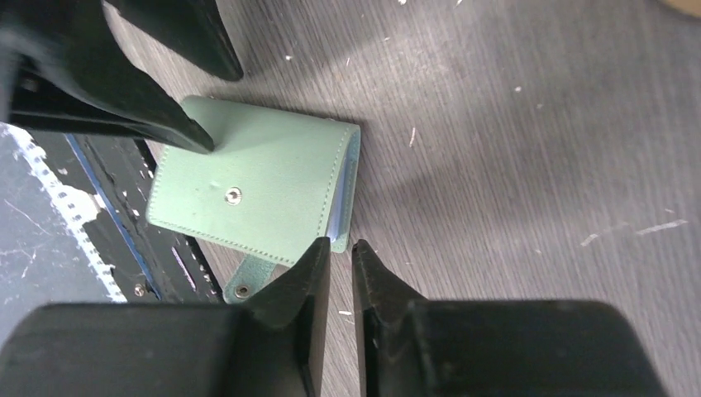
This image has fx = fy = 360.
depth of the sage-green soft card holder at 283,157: 17.6 centimeters
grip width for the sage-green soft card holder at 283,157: 7.4 centimeters
